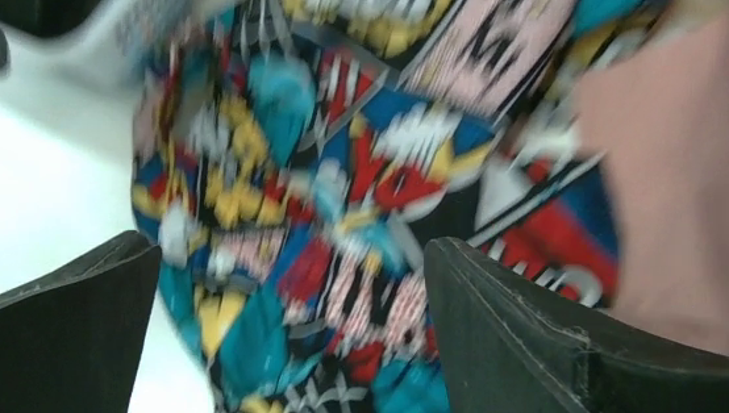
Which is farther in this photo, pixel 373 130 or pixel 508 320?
pixel 373 130

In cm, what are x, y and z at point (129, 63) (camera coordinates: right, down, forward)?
(-17.0, -10.3, 39.0)

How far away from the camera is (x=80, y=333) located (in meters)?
0.09

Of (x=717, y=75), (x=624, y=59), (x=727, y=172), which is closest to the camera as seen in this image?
(x=727, y=172)

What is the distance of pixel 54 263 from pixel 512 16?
36.4 centimetres

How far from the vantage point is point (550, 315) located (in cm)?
9.5

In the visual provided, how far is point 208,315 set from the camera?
34.0cm

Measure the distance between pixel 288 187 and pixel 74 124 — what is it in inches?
8.55

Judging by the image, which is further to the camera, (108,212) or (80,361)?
(108,212)

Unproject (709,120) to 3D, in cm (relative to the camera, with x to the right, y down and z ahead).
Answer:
(18.6, -4.7, 32.7)

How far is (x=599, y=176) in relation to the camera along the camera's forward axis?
0.34 meters

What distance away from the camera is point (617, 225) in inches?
13.30

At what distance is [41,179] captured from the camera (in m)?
0.42

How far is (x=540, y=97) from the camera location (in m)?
0.38

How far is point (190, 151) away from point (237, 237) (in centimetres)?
6.9

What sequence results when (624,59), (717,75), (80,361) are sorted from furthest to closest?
(624,59) > (717,75) > (80,361)

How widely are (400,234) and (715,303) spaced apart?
15.8cm

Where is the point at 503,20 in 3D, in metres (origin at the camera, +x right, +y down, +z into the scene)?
(0.090, -0.122, 0.379)

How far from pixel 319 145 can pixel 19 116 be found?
27.1cm

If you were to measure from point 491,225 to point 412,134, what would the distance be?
0.08 metres

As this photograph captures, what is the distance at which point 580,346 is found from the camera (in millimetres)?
79

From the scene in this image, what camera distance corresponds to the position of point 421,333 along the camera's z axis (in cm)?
30.9

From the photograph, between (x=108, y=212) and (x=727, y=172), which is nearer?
(x=727, y=172)
